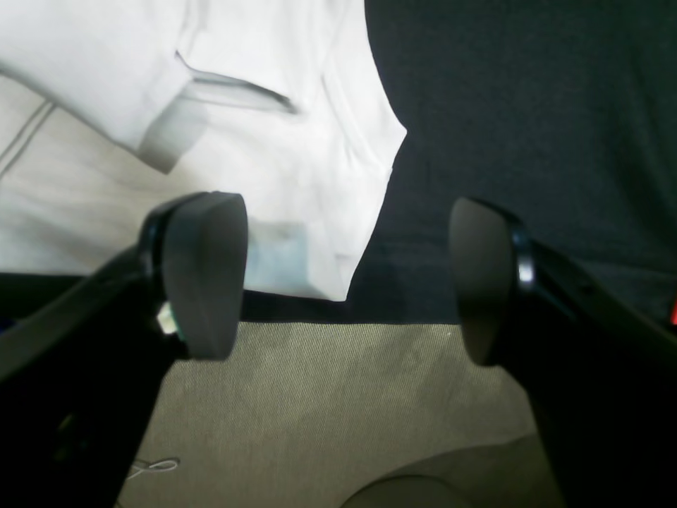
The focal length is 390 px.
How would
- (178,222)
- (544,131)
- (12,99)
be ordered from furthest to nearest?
(544,131), (12,99), (178,222)

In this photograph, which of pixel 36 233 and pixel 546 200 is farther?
pixel 546 200

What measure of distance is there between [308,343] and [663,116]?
0.257m

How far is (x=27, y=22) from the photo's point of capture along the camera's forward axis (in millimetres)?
143

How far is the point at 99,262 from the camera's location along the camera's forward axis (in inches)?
7.66

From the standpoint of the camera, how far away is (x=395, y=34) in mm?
188

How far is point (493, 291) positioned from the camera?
0.276 ft

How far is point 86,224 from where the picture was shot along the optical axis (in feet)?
0.613

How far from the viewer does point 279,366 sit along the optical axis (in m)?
0.243

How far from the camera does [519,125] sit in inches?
8.43

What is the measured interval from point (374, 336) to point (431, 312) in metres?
0.039

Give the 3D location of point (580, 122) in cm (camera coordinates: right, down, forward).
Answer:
(14.0, -7.6, 22.0)

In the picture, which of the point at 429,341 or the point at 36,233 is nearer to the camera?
the point at 36,233

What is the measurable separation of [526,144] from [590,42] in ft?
0.204

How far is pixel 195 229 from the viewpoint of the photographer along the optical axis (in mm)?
82

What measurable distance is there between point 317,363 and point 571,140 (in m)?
0.204

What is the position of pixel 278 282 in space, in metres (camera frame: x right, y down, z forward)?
(-0.033, 0.016, 0.216)

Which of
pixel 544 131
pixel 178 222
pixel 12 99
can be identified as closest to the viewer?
pixel 178 222

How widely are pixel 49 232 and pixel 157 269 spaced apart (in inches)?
5.98

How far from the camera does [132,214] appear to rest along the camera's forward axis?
0.189 metres

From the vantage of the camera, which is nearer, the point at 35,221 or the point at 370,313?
the point at 35,221

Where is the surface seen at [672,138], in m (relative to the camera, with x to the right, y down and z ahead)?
(0.208, -0.072, 0.235)

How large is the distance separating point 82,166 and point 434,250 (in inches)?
7.33
